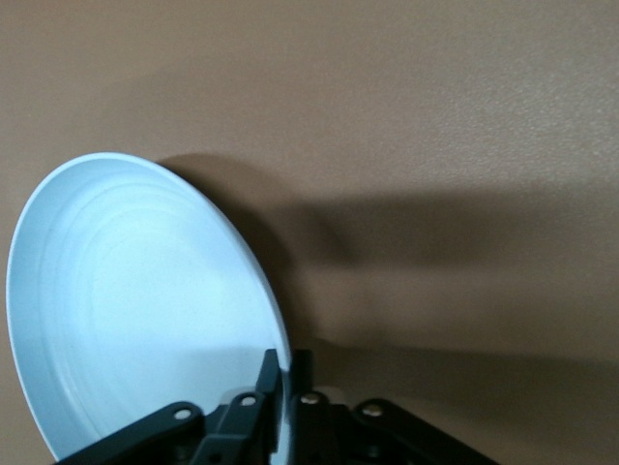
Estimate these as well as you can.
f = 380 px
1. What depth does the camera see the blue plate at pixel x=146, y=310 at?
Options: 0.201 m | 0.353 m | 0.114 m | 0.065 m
0.201 m
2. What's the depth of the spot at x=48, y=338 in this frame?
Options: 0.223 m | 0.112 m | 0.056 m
0.223 m
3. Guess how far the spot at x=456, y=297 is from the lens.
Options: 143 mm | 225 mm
143 mm
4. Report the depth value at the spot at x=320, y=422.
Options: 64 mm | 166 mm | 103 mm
103 mm
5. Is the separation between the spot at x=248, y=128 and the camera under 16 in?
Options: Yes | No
Yes
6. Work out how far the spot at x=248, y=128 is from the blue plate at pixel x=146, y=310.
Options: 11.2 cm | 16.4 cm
11.2 cm
